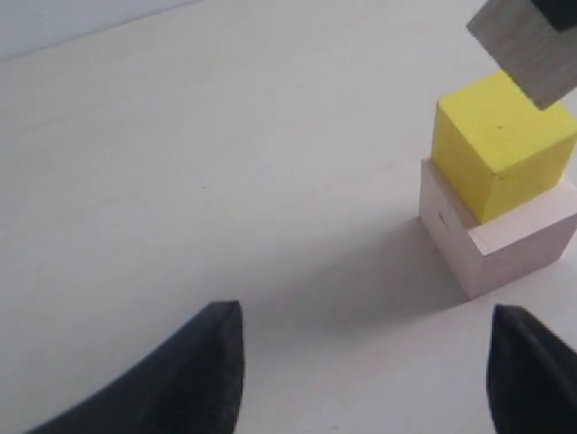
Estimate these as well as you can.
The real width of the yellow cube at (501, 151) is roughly 8.4 centimeters.
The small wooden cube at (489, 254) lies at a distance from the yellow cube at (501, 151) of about 7.2 centimeters.
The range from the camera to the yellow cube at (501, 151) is 31.6 centimeters.
